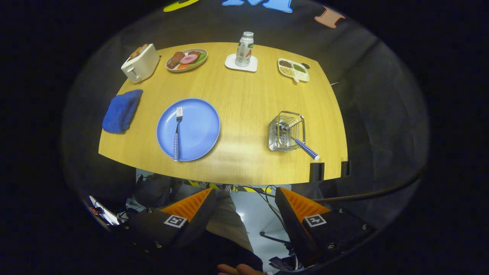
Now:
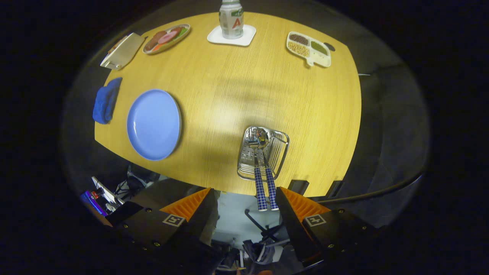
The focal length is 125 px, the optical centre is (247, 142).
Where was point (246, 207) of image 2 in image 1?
[260, 230]
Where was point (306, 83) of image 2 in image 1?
[298, 95]
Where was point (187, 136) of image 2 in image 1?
[222, 136]
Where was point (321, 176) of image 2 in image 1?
[330, 158]
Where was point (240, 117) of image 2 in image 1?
[262, 121]
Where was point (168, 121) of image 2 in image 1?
[204, 124]
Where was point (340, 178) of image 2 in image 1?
[346, 159]
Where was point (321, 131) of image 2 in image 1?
[317, 124]
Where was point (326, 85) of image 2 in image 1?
[310, 94]
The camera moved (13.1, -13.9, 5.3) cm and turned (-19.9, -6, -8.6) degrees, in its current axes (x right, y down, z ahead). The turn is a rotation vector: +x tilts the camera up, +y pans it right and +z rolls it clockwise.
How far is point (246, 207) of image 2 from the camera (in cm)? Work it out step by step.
Same point in image 1: (260, 230)
Lens distortion: too large to triangulate
Depth by eye ≈ 111.7 cm
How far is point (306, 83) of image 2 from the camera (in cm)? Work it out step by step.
Same point in image 1: (298, 95)
Lens distortion: too large to triangulate
Depth by eye ≈ 27.0 cm
